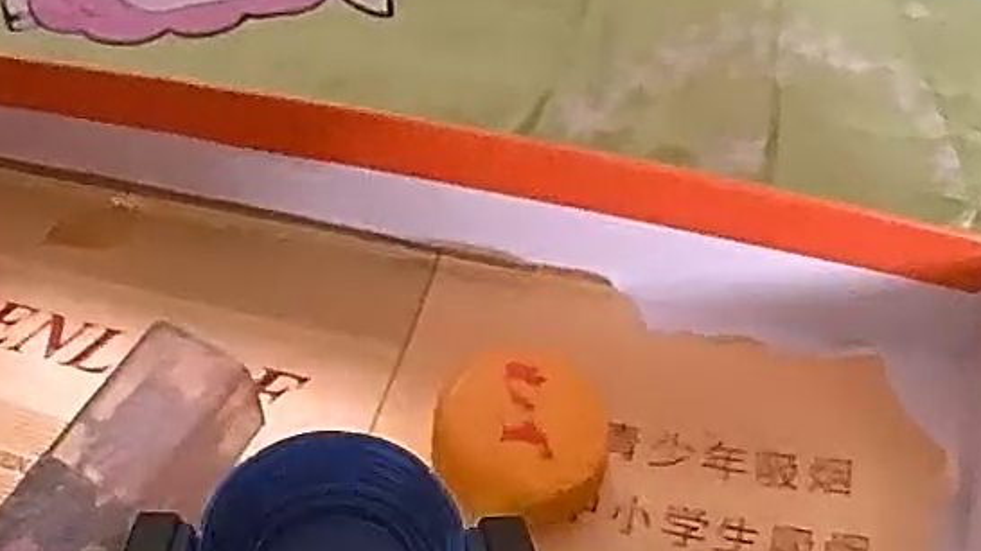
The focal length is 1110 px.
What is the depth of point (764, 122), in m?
0.241
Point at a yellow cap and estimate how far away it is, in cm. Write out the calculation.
Pixel: (514, 428)
Endpoints: (432, 436), (604, 436)
Apparent span = 604 - 432 = 172 px
Actual span ≈ 2.8 cm
Distance from the camera = focal length · actual span / apparent span = 1110 · 2.8 / 172 = 18.1 cm
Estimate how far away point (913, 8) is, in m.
0.269
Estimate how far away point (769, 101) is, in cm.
24.6
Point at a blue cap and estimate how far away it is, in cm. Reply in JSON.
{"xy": [335, 541], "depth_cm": 12.5}
